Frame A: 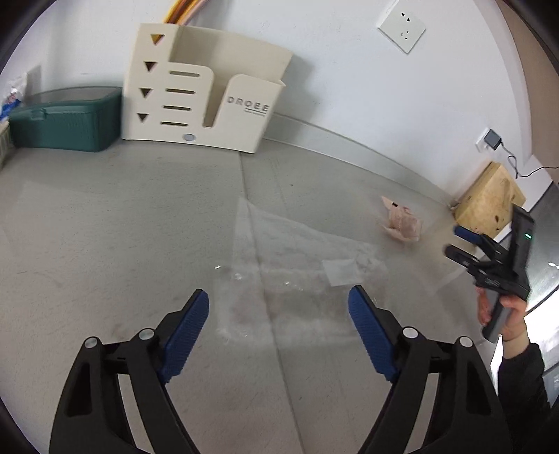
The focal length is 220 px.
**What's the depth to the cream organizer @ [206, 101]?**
22.1 cm

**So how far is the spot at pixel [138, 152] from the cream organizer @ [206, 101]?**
10.8 cm

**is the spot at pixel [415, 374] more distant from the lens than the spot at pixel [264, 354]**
no

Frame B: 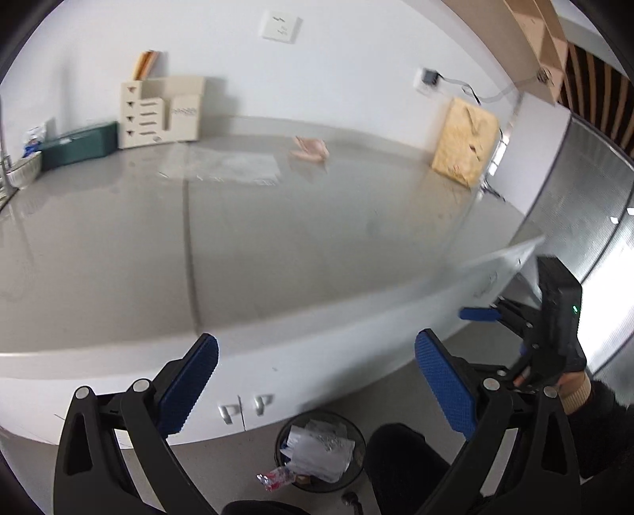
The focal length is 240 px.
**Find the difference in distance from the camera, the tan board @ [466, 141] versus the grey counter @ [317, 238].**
47.9 cm

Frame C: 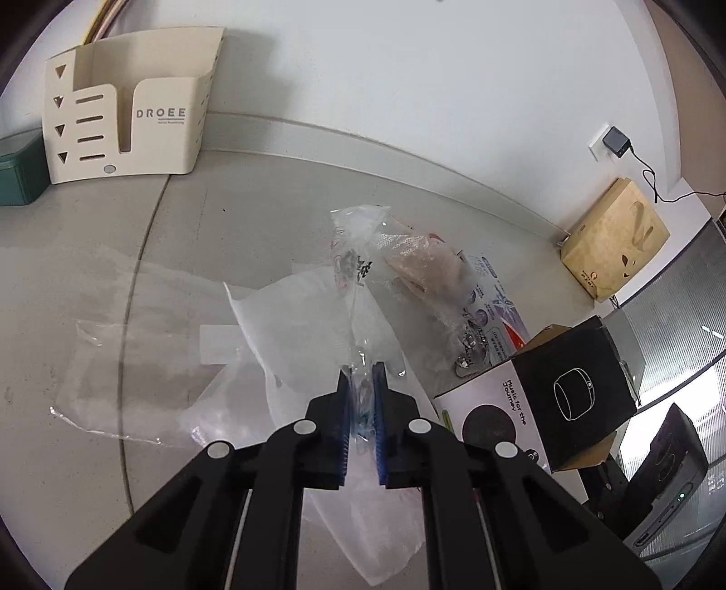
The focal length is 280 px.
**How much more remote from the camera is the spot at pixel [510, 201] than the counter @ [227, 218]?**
29.6 cm

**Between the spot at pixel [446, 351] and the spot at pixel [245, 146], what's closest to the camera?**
the spot at pixel [446, 351]

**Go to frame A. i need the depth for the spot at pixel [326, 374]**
14.9 cm

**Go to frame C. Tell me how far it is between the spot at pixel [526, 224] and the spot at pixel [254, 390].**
71.4 cm

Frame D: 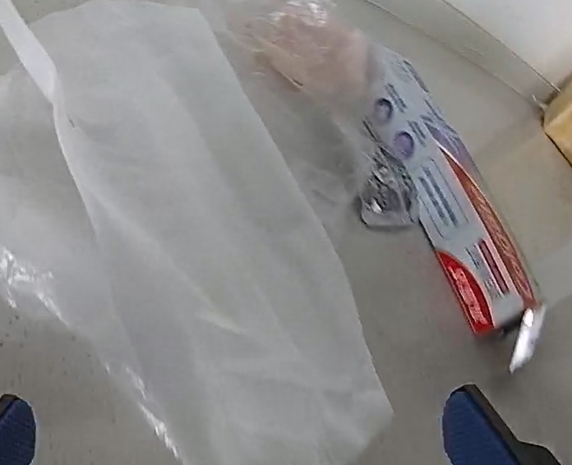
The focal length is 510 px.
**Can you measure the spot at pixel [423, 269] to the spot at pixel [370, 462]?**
13.0 cm

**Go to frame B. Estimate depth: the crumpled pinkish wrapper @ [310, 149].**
50.7 cm

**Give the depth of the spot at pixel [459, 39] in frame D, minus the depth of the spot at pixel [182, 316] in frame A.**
56.6 cm

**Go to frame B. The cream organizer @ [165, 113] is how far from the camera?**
39.8 cm

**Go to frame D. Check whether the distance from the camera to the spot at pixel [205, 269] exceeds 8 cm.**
yes

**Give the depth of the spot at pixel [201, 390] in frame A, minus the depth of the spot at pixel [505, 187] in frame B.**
-205.7 cm

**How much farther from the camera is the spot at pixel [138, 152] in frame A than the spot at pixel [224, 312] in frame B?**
5.1 cm

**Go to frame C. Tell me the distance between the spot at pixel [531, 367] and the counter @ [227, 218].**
28.0 cm

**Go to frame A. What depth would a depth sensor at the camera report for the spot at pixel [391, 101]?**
35.0 cm

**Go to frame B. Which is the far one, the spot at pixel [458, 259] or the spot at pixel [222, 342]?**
the spot at pixel [458, 259]

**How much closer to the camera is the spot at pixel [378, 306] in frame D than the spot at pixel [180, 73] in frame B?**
15.9 cm

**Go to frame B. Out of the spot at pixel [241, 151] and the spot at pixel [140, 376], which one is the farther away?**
the spot at pixel [241, 151]

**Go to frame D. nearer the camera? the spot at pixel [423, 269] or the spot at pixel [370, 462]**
the spot at pixel [370, 462]

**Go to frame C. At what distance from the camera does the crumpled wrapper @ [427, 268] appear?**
28.5 cm

